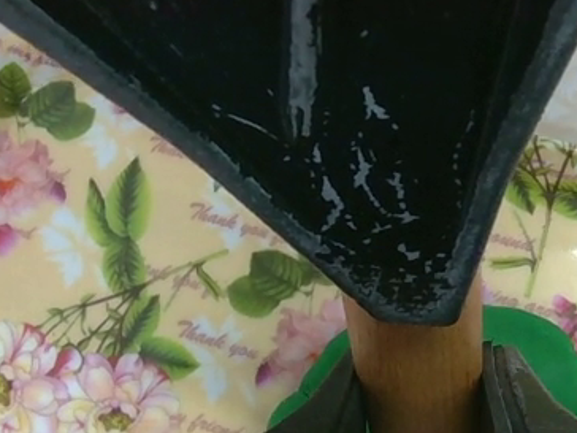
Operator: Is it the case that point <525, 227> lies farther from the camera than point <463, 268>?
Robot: Yes
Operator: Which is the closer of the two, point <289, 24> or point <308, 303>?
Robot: Point <289, 24>
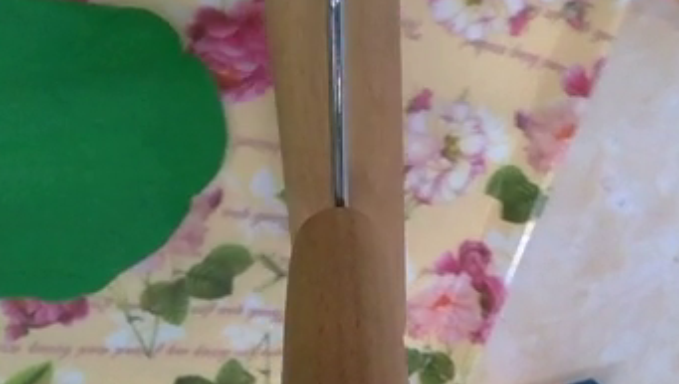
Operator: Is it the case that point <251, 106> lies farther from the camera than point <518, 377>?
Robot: No
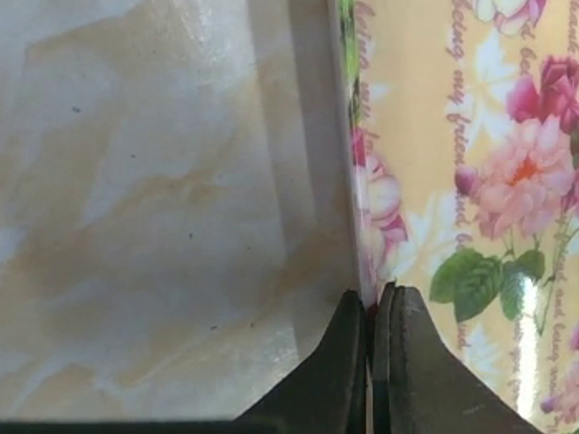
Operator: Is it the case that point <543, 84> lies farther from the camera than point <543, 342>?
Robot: No
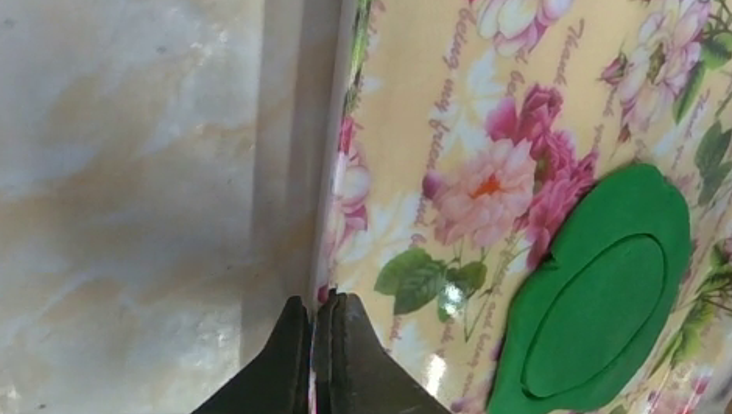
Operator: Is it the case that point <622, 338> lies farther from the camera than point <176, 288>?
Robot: Yes
